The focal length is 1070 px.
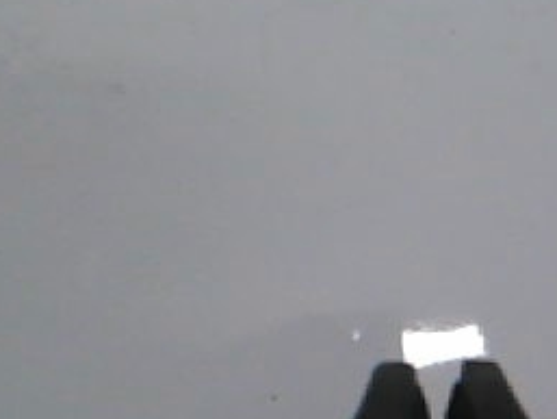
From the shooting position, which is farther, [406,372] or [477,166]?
[477,166]

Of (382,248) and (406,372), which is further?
(382,248)

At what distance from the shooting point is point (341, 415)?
17.0 cm

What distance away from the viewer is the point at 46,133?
0.186 metres

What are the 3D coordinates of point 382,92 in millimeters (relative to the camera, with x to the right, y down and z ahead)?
(18, -21, 190)

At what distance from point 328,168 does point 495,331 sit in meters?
0.040

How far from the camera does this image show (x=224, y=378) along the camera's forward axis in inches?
6.76

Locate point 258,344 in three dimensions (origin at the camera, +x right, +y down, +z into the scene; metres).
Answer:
(-0.003, 0.021, 0.174)

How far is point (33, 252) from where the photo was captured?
179mm

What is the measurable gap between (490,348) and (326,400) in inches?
1.12

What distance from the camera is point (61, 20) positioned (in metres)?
0.192

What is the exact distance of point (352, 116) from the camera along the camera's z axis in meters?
0.189

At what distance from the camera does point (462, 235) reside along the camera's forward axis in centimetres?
18.3

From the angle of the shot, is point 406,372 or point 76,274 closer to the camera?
point 406,372

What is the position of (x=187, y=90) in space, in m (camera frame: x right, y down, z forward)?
(-0.016, -0.021, 0.189)

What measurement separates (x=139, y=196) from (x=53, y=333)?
25 mm

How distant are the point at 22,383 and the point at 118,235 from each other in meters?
0.026

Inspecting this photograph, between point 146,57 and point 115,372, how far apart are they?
5.4cm

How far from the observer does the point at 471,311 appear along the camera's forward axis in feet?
0.578

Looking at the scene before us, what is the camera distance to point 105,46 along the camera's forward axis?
0.191m
